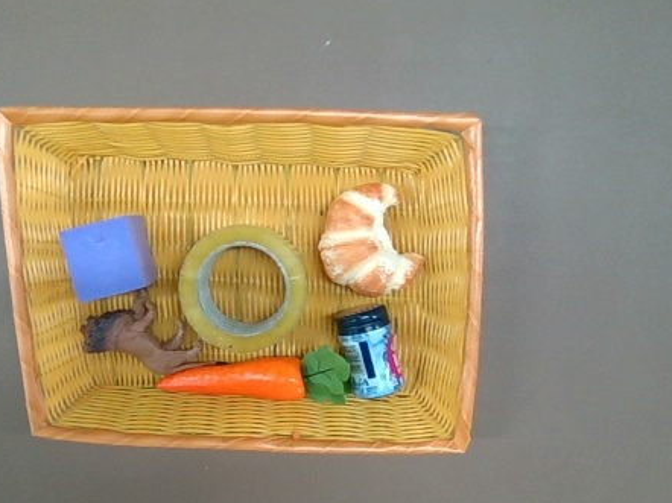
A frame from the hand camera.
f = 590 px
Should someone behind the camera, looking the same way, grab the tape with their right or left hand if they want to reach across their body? right
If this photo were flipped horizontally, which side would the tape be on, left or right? right
